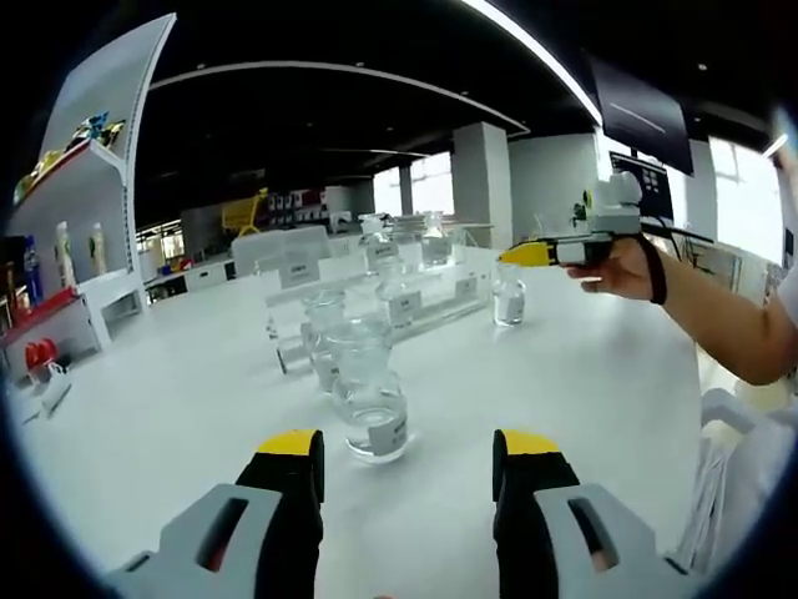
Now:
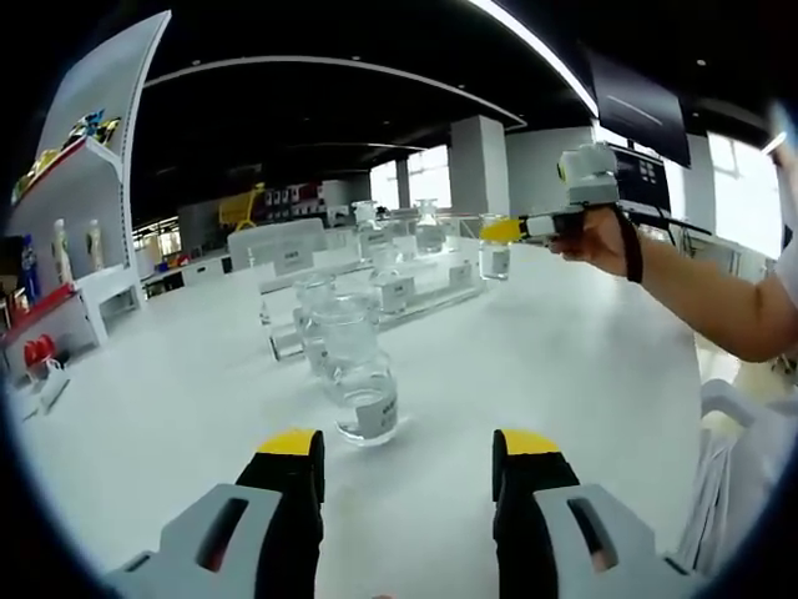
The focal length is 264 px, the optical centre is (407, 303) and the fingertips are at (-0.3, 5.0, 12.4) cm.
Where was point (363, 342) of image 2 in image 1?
[375, 364]
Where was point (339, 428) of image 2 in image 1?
[349, 444]
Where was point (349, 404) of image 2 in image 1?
[360, 423]
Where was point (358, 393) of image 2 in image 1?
[368, 411]
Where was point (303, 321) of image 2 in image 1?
[312, 337]
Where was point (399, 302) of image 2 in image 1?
[406, 316]
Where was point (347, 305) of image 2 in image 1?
[359, 329]
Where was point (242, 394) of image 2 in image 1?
[249, 407]
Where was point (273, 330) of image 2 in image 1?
[280, 342]
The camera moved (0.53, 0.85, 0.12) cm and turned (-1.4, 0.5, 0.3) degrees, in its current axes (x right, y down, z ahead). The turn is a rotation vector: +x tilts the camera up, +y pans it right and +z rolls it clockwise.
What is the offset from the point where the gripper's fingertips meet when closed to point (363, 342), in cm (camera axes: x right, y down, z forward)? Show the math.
Match in image 1: (375, 364)
Lens distortion: small
Corrected for the turn = (375, 364) rotated by (1.4, -0.5, -0.3) degrees = (373, 357)
Parallax in y = 357 - 342 = 15 px
Pixels from centre = 357 - 303 = 54 px
Depth = (focal length * move down - pixels from centre * move ahead) / parallax = (264 * 0.85 - 54 * 0.12) / 15 = (224.4 - 6.48) / 15 = 217.92 / 15 = 14.5 cm
Right of the camera = (x - centre x) * depth / focal length = (363 - 407) * 14.5 / 264 = -2.4 cm
Down from the camera = (y - centre y) * depth / focal length = (342 - 303) * 14.5 / 264 = 2.1 cm
Offset = (right, down, depth) - fingertips = (-2.4, 2.1, 14.5) - (-0.3, 5.0, 12.4) = (-2.1, -2.9, 2.1) cm
Between the fingers? no
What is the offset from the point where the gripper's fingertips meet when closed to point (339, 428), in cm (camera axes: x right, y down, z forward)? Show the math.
Match in image 1: (349, 444)
Lens distortion: too large to triangulate
Depth by eye ≈ 15.6 cm
Right of the camera ≈ -4.4 cm
Down from the camera ≈ 8.2 cm
Offset = (right, down, depth) - fingertips = (-4.4, 8.2, 15.6) - (-0.3, 5.0, 12.4) = (-4.1, 3.2, 3.2) cm
Between the fingers? no
